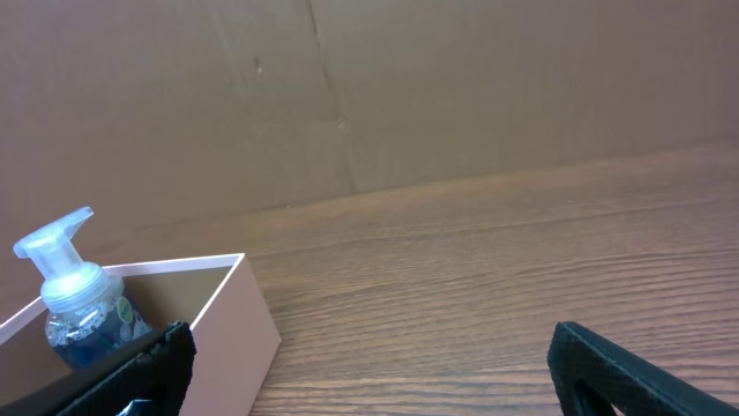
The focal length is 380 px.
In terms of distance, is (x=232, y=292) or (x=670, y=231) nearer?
(x=232, y=292)

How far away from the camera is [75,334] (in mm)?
277

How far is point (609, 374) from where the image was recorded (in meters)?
0.07

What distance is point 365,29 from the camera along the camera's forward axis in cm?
52.1

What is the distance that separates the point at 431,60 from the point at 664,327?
412mm

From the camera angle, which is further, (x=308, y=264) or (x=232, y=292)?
(x=308, y=264)

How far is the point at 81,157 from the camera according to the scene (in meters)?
0.65

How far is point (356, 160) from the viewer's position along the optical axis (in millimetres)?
613

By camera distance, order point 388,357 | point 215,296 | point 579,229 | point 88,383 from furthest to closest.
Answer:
point 579,229 → point 388,357 → point 215,296 → point 88,383

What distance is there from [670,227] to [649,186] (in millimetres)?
99

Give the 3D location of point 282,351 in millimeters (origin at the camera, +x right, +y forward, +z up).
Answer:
(-79, 353, -137)

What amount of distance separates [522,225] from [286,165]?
1.238 feet

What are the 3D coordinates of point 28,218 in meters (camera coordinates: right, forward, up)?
(-0.664, 0.728, -0.025)

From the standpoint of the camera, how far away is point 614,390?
70 mm

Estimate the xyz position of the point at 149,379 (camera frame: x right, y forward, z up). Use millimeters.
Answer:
(-46, 78, -37)

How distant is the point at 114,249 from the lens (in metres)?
0.65

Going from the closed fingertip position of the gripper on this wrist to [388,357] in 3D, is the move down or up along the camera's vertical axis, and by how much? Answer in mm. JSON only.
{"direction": "down", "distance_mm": 95}

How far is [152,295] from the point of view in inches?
14.10

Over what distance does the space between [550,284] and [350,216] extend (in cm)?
30.1

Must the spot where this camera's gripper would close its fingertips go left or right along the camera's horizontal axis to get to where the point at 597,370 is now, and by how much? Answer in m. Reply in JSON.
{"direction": "right", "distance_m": 0.047}

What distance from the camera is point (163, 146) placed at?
0.63 meters

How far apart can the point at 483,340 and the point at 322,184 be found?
39.6cm

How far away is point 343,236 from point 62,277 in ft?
1.03

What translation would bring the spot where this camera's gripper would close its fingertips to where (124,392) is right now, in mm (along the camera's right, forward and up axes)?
(-46, -24, -1)

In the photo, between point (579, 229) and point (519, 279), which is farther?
point (579, 229)

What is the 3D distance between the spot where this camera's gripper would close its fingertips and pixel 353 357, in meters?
0.26

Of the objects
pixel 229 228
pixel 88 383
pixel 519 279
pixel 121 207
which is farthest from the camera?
pixel 121 207
